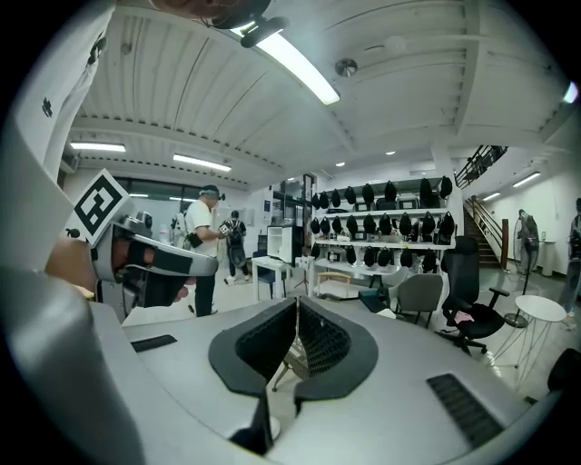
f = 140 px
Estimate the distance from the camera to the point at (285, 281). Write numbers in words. Eight feet.
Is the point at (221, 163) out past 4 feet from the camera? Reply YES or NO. YES.
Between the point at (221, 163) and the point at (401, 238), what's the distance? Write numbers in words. Fourteen feet.
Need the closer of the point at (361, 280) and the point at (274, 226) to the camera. The point at (274, 226).
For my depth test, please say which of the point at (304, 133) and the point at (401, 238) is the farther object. The point at (304, 133).
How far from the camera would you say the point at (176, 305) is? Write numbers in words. Five feet.
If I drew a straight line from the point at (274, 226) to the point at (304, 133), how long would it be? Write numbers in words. Six feet.
